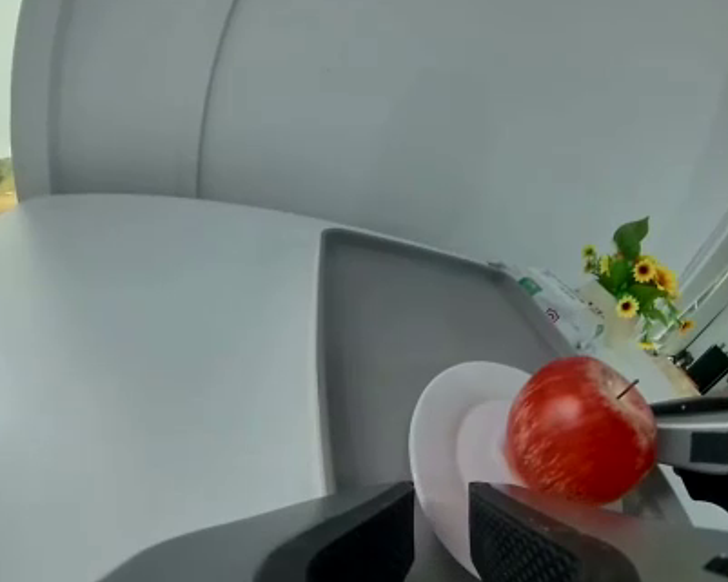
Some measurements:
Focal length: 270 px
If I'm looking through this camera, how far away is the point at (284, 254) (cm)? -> 30.7 cm
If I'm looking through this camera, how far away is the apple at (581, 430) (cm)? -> 7.9 cm
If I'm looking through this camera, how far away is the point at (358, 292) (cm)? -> 23.6 cm
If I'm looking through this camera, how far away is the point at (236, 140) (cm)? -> 43.1 cm
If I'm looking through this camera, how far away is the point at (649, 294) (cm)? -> 27.3 cm
